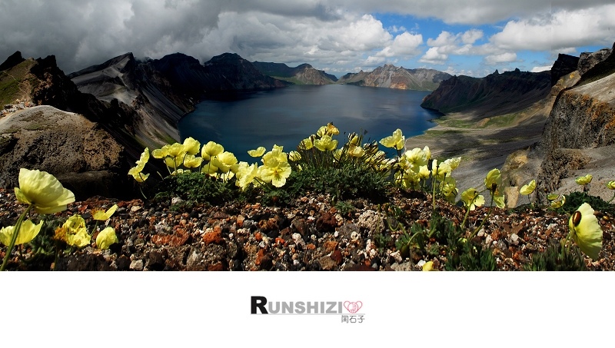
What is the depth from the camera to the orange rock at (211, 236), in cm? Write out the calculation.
Edges: (202, 238), (222, 238)
Physical size parallel to the image plane ≈ 9.4 cm
Size in the image = 222 - 202 = 20 px
Focal length ≈ 380 px
Depth = focal length × physical size / size in the image = 380 × 9.4 / 20 = 178.6 cm
